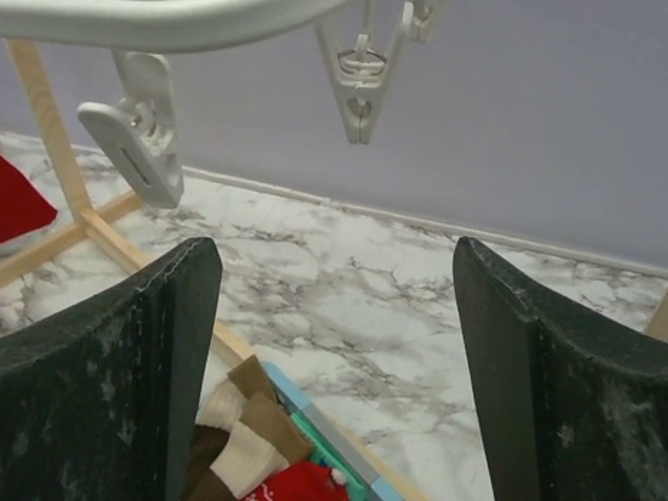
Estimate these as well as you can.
Q1. If the camera's view of one object were obstructed by the other after lining them up, which would be getting obstructed, the red sock seen at x=303, y=490 or the white clip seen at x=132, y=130?
(a) the red sock
(b) the white clip
A1. (a) the red sock

Q2. A rope from the camera is just long enough to reach the red sock seen at x=303, y=490. Would it reach the white clip too?
(a) no
(b) yes
A2. (b) yes

Q3. Would the white clip have a smaller row number than the red sock seen at x=303, y=490 in an image array where row 0 is the top?
(a) no
(b) yes
A3. (b) yes

Q4. If this photo were flipped horizontally, which side of the white clip would the red sock seen at x=303, y=490 appear on, right or left?
(a) left
(b) right
A4. (a) left

Q5. Imagine a barrier running down the right edge of the frame. Which would be nearer to it sideways, the white clip or the red sock seen at x=303, y=490?
(a) the white clip
(b) the red sock
A5. (b) the red sock

Q6. If the photo were flipped upside down, which of the red sock seen at x=303, y=490 or the white clip would end up nearer the bottom edge?
(a) the white clip
(b) the red sock
A6. (a) the white clip

